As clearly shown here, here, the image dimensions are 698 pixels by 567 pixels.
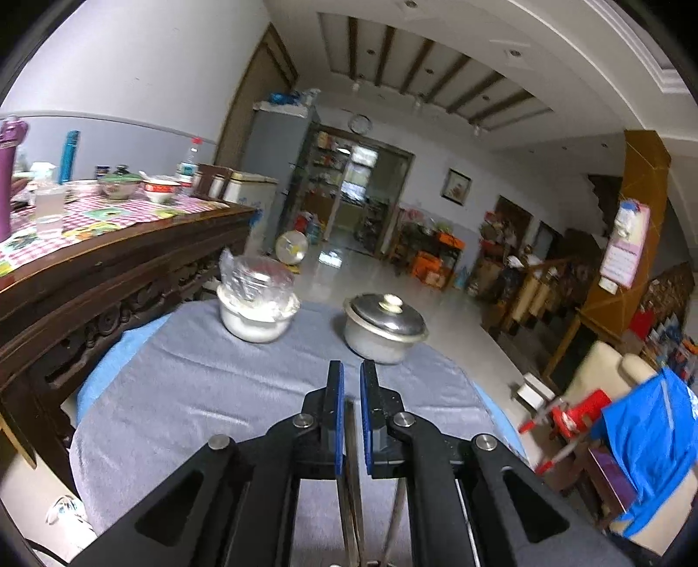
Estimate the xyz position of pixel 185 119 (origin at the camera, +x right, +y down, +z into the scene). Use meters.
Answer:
(-1.198, -1.323, 1.356)

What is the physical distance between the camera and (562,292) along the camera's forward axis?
275.7 centimetres

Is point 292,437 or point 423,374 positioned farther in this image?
point 423,374

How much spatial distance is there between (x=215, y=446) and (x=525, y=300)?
354.8 cm

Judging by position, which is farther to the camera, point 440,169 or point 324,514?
point 440,169

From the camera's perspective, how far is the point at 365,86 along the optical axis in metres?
3.17

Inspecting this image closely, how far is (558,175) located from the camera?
353.0cm

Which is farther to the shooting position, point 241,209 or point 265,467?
point 241,209

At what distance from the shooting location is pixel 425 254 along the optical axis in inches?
170.17

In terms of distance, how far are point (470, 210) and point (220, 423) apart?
5175 mm

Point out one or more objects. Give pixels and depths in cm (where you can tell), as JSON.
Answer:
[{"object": "flat metal handle", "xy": [350, 436]}, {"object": "dark carved wooden table", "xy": [109, 279]}, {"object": "lidded metal pot", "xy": [384, 332], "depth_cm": 57.5}, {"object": "white bowl", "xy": [253, 323], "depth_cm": 50.7}]

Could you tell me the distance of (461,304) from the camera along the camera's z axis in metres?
3.85

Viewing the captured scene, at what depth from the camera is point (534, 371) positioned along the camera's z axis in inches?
81.67

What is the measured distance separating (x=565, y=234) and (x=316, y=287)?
5643 mm

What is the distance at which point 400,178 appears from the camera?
14.702 feet

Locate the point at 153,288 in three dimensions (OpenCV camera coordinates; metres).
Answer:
(-0.411, -0.024, 0.455)

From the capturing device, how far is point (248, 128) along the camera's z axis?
2.40 m

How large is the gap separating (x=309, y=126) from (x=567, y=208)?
552.9 centimetres
